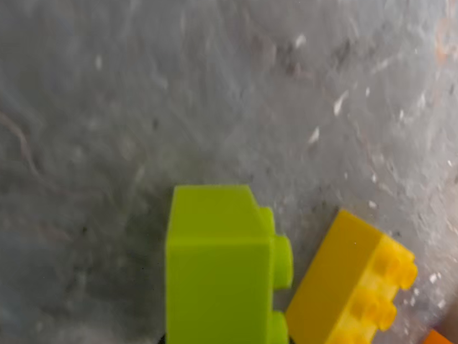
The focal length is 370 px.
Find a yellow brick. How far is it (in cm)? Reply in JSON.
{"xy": [341, 305], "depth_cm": 12.3}
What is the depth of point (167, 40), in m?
0.080
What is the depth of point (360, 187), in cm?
14.0
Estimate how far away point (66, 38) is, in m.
0.068
